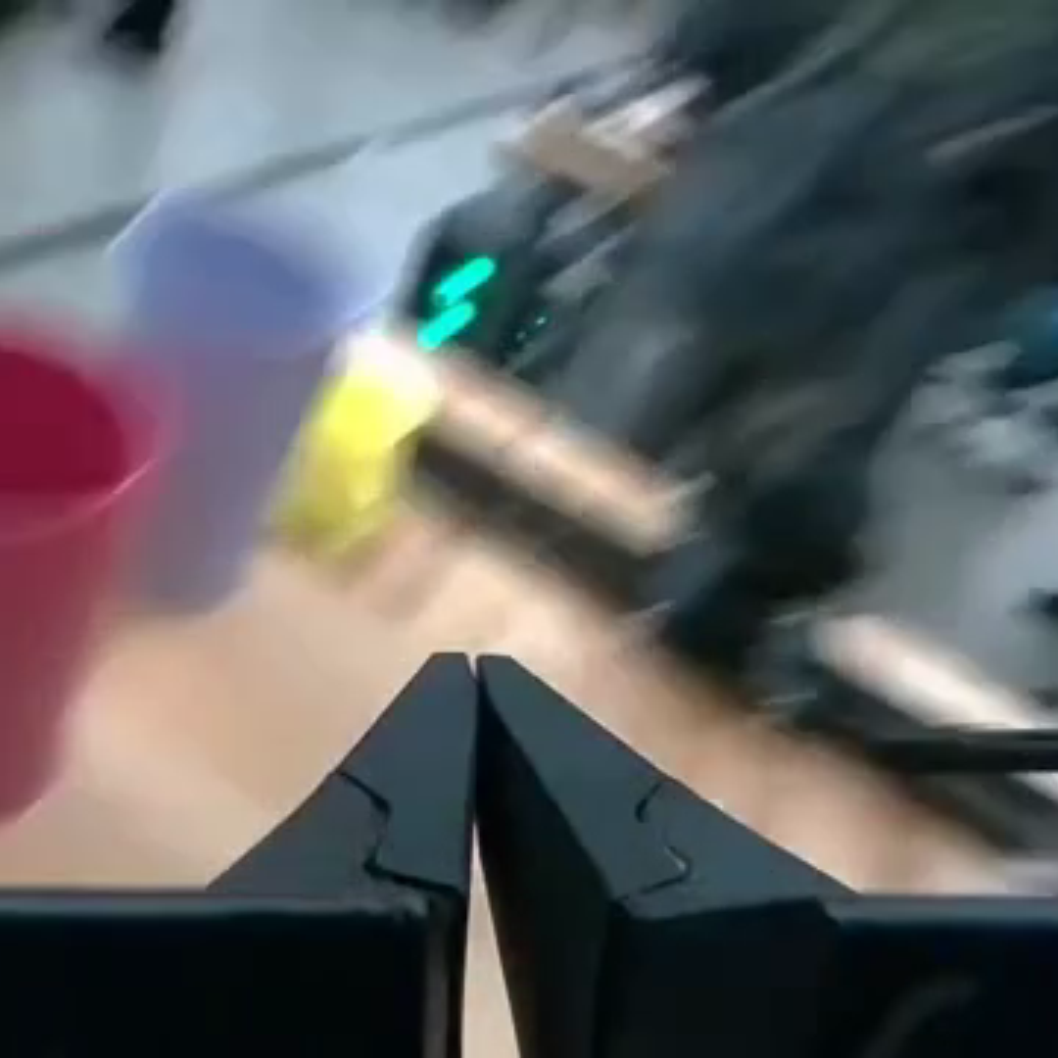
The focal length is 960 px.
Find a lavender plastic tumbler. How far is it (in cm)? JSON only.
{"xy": [248, 298], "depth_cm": 32.1}
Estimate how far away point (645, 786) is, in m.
0.073
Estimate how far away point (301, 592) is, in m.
0.390
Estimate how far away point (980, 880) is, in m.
0.602
